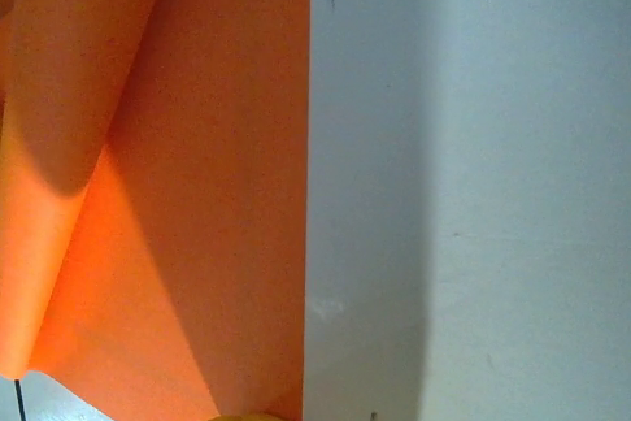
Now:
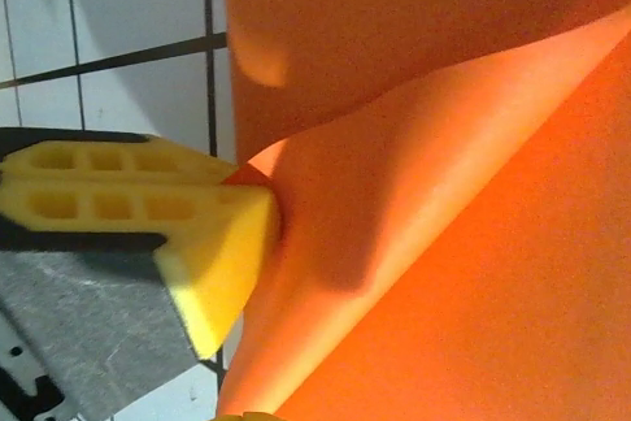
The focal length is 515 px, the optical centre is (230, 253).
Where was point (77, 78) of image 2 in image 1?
out of view
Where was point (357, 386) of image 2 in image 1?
[95, 270]
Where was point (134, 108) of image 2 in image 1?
out of view
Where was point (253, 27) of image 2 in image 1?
out of view
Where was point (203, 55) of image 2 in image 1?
out of view
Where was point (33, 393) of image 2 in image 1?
out of view
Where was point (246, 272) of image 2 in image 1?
out of view
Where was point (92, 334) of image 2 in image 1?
out of view
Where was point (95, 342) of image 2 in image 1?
out of view
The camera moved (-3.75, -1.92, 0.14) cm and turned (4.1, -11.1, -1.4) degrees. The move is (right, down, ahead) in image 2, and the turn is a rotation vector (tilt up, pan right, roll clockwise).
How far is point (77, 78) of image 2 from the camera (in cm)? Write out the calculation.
In image 1: out of view, so can't triangulate
Depth by eye ~ 22.0 cm
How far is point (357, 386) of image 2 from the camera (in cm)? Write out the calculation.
In image 1: (95, 270)
Lens distortion: small
Corrected for the turn = (95, 270) rotated by (-4.1, 11.1, 1.4) degrees = (197, 304)
Shift in x = 197 - 357 = -160 px
Pixels from centre = 197 - 230 = -33 px
Depth = (focal length * move right - pixels from centre * move ahead) / shift = (515 * (-3.75) - (-33) * 0.14) / (-160) = (-1931.25 - (-4.62)) / (-160) = -1926.63 / (-160) = 12.0 cm
